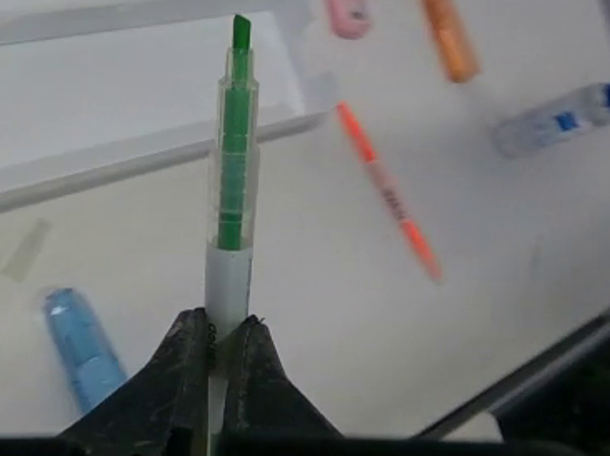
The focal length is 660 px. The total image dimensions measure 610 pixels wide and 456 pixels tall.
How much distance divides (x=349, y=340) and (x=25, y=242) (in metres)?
0.20

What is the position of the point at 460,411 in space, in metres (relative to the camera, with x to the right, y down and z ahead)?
(0.107, 0.128, 0.457)

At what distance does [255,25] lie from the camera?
0.42 metres

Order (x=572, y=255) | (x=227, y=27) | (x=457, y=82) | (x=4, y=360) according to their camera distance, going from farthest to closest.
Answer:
(x=572, y=255), (x=457, y=82), (x=227, y=27), (x=4, y=360)

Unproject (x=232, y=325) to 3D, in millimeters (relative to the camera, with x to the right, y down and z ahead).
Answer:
(-15, 20, 134)

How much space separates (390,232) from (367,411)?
12.1 cm

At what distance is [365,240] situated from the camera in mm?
437

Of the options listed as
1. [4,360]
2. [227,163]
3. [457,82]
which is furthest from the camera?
[457,82]

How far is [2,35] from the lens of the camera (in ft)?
1.04

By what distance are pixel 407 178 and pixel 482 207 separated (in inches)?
3.08

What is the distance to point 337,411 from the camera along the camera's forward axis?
0.40 metres

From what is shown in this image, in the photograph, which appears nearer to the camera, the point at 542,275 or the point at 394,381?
the point at 394,381

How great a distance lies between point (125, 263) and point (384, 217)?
0.19 metres

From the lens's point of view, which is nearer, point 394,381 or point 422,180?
point 394,381

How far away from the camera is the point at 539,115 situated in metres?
0.51

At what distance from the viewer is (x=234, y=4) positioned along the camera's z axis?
1.313 ft

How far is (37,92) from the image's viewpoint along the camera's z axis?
1.071ft

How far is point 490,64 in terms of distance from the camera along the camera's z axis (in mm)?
553

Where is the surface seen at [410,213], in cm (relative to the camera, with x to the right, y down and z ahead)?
(7.3, -0.9, 46.6)

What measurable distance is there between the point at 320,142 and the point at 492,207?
16.6cm

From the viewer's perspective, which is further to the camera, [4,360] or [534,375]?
[534,375]

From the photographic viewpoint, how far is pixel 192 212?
1.201 ft

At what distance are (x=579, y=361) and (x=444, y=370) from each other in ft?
0.45
